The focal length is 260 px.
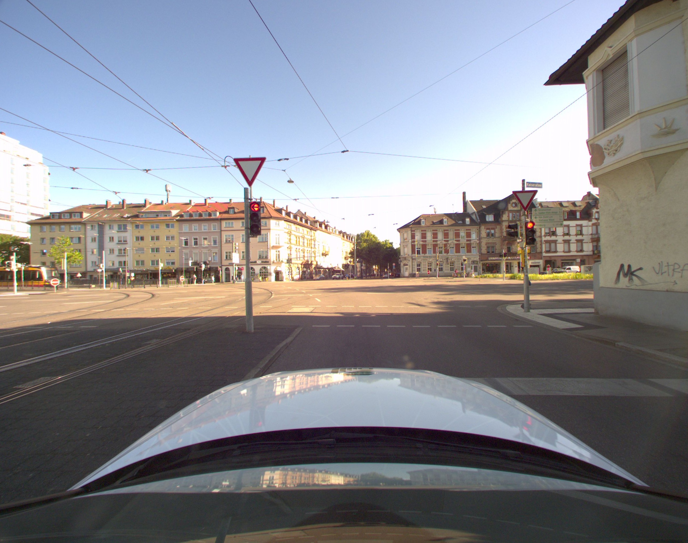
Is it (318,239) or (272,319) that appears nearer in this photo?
(272,319)

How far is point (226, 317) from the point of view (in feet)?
27.8

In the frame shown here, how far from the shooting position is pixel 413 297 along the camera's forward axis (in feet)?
46.5

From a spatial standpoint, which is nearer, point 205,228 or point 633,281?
point 633,281

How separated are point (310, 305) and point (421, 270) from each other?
50094mm

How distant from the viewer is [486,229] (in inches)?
2254

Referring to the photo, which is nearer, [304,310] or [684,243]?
[684,243]

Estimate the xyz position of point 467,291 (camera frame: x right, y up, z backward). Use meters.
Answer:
(7.88, -1.40, -17.08)

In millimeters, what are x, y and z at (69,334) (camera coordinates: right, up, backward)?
(-6994, -1587, -6435)

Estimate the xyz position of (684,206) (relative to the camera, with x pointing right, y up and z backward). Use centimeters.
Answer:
(732, 136, -562)

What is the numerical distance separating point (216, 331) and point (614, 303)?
1063cm

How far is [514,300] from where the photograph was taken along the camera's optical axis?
12393 millimetres

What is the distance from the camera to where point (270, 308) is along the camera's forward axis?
1028 cm

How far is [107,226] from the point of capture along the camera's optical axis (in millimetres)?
58652

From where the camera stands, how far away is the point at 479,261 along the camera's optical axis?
5725 cm

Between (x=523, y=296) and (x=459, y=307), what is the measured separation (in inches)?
231

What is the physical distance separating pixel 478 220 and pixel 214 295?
5685cm

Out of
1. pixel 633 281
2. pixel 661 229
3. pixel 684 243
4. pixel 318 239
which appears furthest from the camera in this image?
pixel 318 239

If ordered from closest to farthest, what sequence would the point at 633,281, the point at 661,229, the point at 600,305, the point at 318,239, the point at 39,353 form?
the point at 39,353, the point at 661,229, the point at 633,281, the point at 600,305, the point at 318,239

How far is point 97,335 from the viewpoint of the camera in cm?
611

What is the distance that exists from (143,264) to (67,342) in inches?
2627

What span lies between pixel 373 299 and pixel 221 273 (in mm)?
54056

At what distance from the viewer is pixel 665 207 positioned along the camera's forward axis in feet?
19.5
